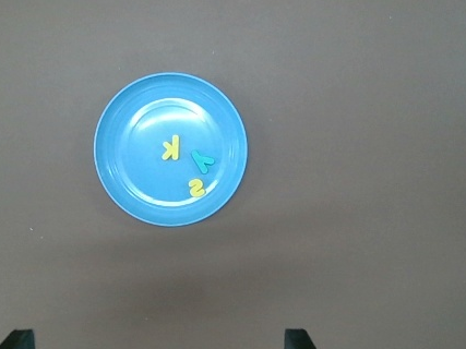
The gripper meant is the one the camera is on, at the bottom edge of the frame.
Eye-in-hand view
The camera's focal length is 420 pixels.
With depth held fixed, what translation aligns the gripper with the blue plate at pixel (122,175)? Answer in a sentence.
Depth aside, aligning with the blue plate needs a move of 7.6 cm left and 3.3 cm up.
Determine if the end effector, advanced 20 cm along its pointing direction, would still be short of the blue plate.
yes
